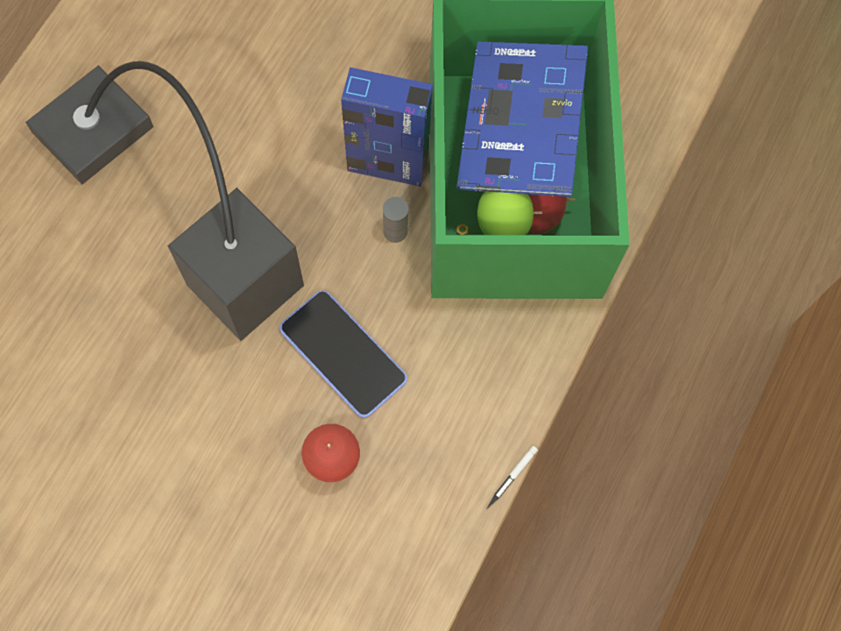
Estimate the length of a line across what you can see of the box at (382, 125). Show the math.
Real size: about 9.7 cm
Endpoints: (342, 118), (429, 135)
Apparent size = sqrt((429 - 342)^2 + (135 - 118)^2) = 89 px
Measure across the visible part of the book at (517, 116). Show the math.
Real size: about 12.3 cm
Endpoints: (468, 111), (579, 124)
Apparent size = sqrt((579 - 468)^2 + (124 - 111)^2) = 112 px
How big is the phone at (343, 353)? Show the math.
Real size: about 14.9 cm
Endpoints: (299, 306), (387, 400)
Apparent size = sqrt((387 - 299)^2 + (400 - 306)^2) = 129 px
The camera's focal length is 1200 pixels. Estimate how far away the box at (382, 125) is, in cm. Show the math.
Depth = focal length * real size / apparent size = 1200 * 9.7 / 89 = 130.8 cm
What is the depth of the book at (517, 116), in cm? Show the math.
Depth = focal length * real size / apparent size = 1200 * 12.3 / 112 = 131.8 cm
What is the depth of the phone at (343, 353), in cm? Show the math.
Depth = focal length * real size / apparent size = 1200 * 14.9 / 129 = 138.6 cm
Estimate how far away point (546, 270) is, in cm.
130.7
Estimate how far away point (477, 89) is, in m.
1.339
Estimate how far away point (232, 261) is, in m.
1.266
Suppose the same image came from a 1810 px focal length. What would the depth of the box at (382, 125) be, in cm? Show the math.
Depth = focal length * real size / apparent size = 1810 * 9.7 / 89 = 197.3 cm
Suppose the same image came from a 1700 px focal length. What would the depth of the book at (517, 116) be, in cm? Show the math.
Depth = focal length * real size / apparent size = 1700 * 12.3 / 112 = 186.7 cm
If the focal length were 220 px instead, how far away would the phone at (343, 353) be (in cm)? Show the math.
Depth = focal length * real size / apparent size = 220 * 14.9 / 129 = 25.4 cm
